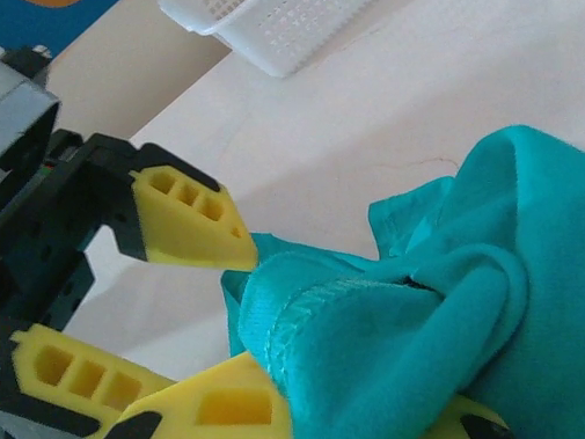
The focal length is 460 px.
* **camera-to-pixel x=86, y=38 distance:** 0.625 m
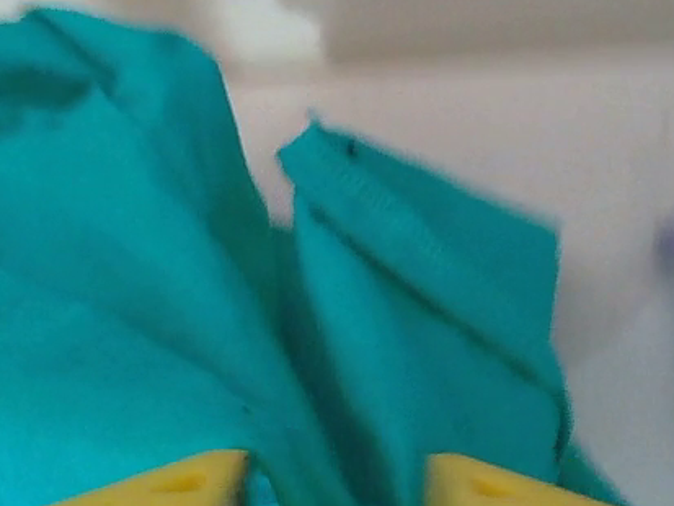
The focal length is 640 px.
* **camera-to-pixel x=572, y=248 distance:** 0.402 m
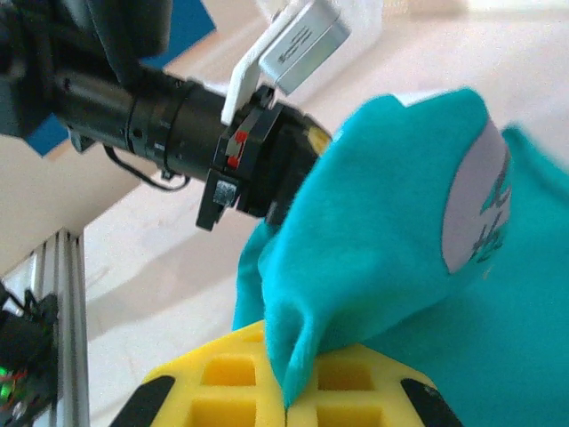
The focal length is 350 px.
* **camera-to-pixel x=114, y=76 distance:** 0.198 m
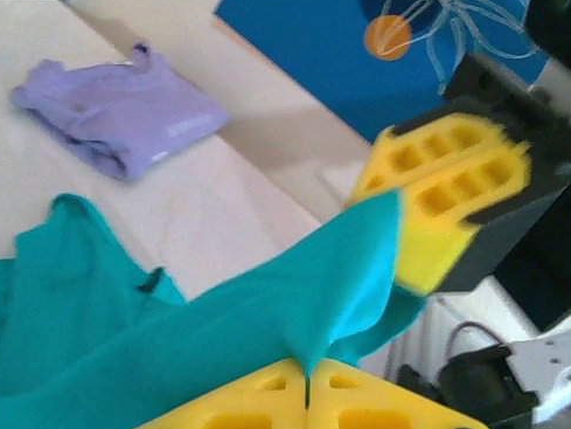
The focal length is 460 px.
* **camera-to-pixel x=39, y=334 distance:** 0.337 m
